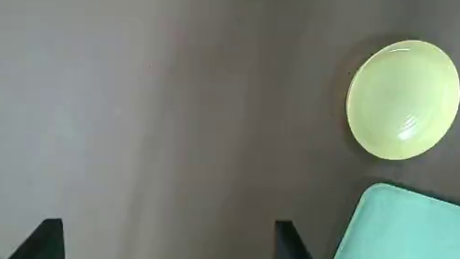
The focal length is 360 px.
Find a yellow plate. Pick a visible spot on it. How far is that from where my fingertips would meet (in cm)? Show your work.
Where the fingertips would meet: at (171, 226), depth ≈ 15.6 cm
Yellow plate: at (403, 99), depth ≈ 55.9 cm
Forward = object depth - fingertip depth = 55.9 - 15.6 = 40.3 cm
Right of the fingertips ≈ 34.3 cm
Down from the fingertips ≈ -6.7 cm
Total distance = √(forward² + right² + down²) = √(40.3² + 34.3² + (-6.7)²) = 53.3 cm
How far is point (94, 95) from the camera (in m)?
0.508
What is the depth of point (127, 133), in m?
0.525
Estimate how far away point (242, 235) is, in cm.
57.9
